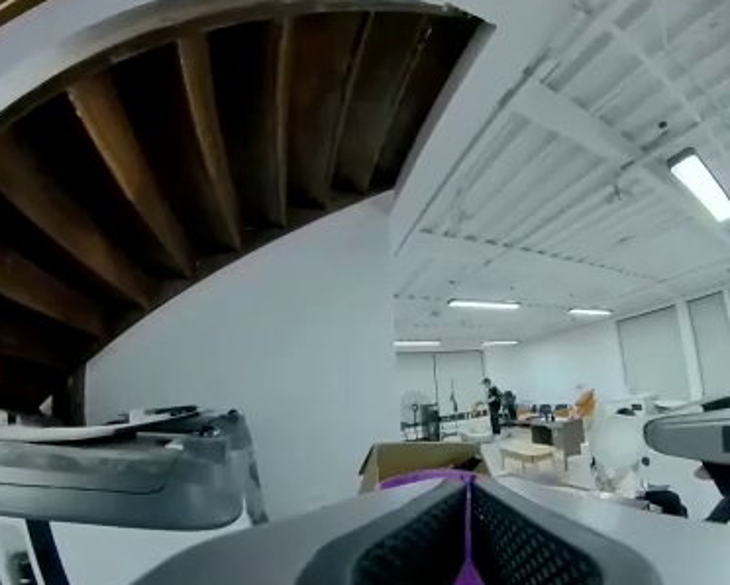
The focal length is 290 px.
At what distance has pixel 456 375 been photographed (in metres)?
4.809

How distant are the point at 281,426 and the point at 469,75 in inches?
77.48

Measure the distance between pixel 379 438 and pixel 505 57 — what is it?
2123 millimetres

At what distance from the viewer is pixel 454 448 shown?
1.223 m

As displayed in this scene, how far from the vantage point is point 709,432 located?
0.286ft

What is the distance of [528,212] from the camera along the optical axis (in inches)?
94.36

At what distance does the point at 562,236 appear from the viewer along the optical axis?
2.647 meters

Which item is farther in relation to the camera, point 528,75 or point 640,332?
point 640,332

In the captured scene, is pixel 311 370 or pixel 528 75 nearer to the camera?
pixel 528 75

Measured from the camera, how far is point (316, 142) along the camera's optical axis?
4.566 feet

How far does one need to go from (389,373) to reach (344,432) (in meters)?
0.469

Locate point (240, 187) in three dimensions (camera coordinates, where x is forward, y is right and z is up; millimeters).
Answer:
(1466, -619, 507)

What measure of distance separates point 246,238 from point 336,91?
0.972 meters

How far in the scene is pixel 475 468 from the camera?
1.184 meters

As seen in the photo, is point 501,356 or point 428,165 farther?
point 501,356

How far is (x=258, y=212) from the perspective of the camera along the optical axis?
1.680m

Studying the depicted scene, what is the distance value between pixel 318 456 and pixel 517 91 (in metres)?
2.157

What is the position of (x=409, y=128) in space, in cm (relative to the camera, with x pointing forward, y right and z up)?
(166.9, 21.3, 98.0)

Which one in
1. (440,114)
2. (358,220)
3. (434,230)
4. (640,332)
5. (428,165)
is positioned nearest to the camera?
(440,114)

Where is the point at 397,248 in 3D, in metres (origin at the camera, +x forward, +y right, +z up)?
(2.705, 0.283, 0.405)

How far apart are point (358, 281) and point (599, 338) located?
4916mm

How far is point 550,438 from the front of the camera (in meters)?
3.853

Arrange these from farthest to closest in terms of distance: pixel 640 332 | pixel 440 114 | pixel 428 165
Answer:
1. pixel 640 332
2. pixel 428 165
3. pixel 440 114
